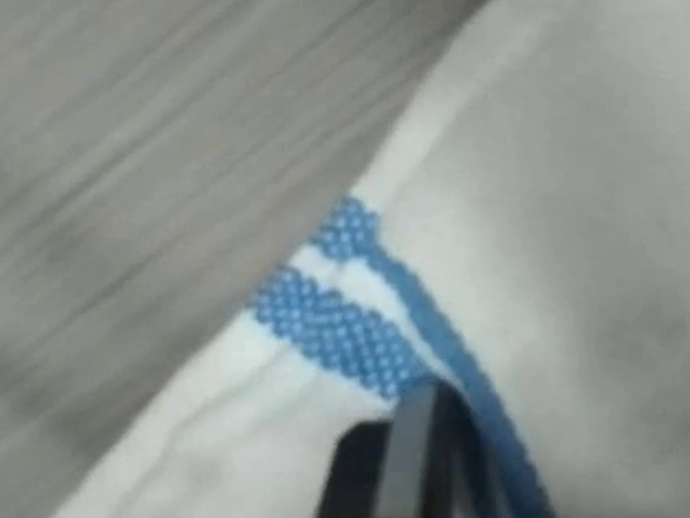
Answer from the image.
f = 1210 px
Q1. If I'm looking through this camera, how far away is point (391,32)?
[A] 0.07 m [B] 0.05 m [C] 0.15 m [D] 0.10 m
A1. C

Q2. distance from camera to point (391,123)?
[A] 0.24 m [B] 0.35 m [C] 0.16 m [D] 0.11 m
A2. C

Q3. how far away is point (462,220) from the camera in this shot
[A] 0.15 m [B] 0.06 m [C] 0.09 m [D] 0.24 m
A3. A

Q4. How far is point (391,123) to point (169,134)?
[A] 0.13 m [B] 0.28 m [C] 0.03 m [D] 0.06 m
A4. C

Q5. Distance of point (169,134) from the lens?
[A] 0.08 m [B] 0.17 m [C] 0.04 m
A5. B

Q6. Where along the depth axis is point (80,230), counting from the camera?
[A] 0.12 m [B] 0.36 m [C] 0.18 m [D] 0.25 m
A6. C

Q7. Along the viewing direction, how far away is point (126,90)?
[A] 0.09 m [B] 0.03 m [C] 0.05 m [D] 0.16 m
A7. D

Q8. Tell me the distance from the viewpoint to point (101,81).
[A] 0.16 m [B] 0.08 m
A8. A

